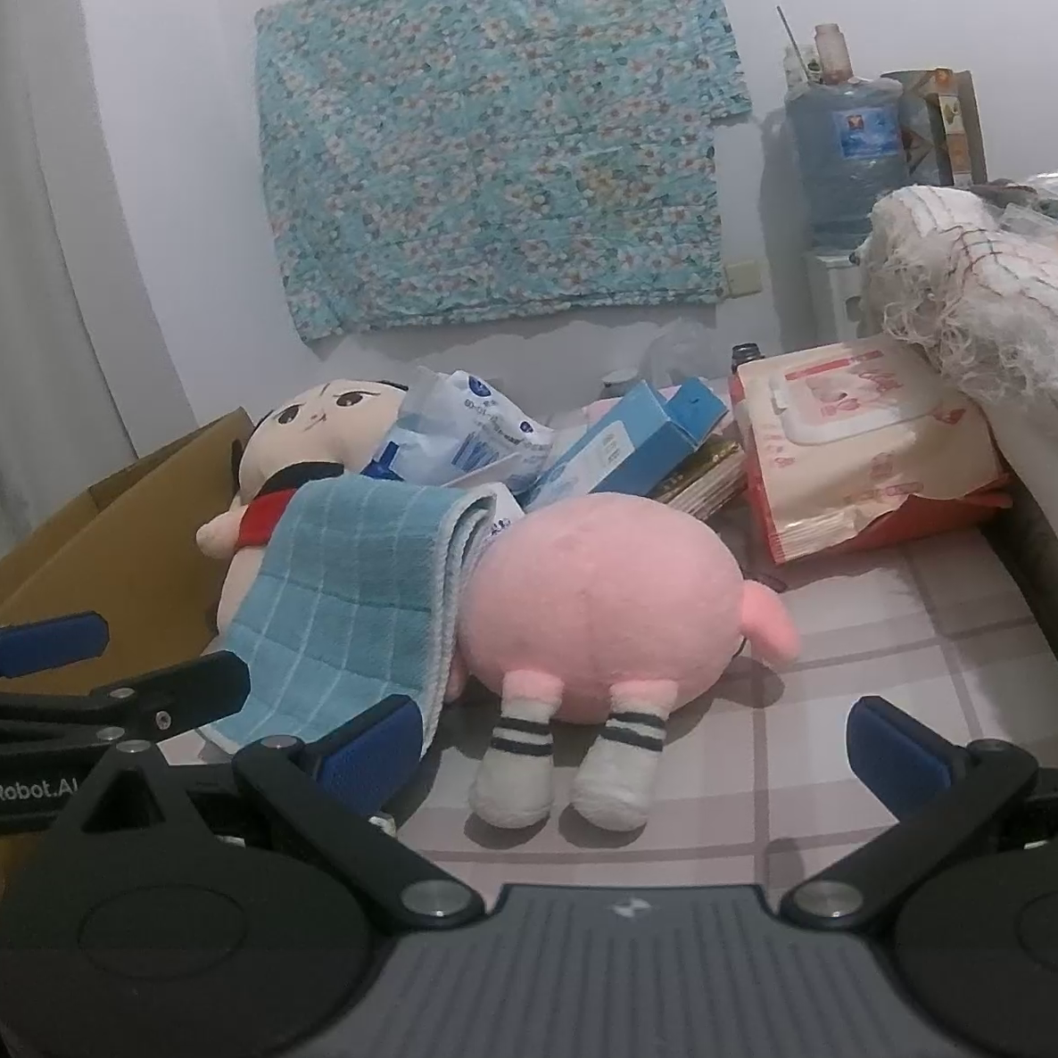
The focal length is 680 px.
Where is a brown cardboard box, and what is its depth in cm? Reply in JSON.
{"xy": [119, 553], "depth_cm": 35.1}
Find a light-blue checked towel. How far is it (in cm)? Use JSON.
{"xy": [343, 622], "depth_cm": 27.7}
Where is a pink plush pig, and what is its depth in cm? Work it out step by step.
Position in the image: (610, 609)
Edges: (472, 788), (708, 528)
Apparent size = sqrt((708 - 472)^2 + (788 - 528)^2) = 351 px
True size: about 12.3 cm
Distance from the camera = focal length * true size / apparent size = 680 * 12.3 / 351 = 23.8 cm
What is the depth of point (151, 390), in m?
1.286
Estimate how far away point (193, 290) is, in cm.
131.2
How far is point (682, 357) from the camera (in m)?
1.695
